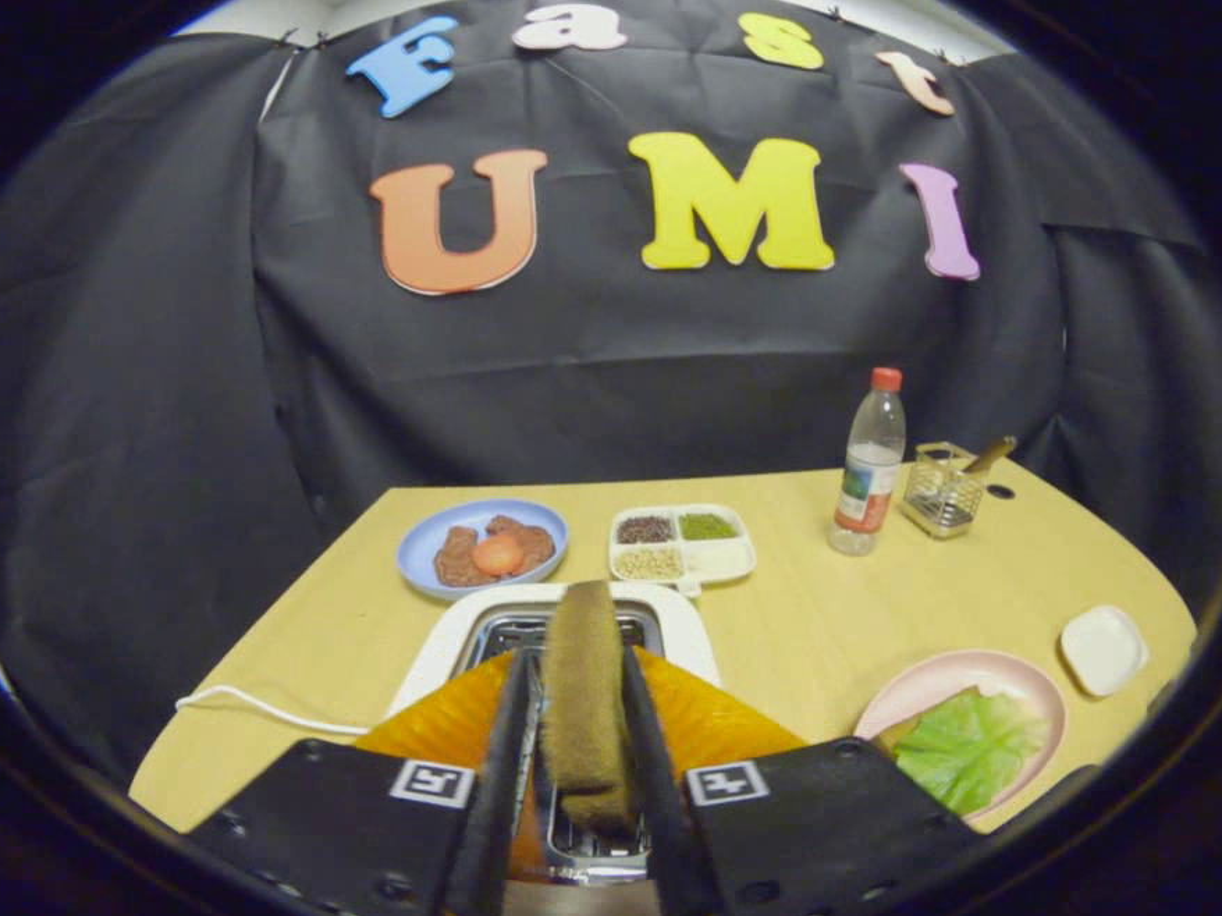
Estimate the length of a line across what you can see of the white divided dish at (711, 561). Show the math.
Real span ~ 16.6 cm
Edge pixels: (608, 550), (755, 550)
Span in pixels = 755 - 608 = 147 px
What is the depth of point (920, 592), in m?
0.350
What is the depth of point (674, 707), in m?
0.092
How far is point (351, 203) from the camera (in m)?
0.635
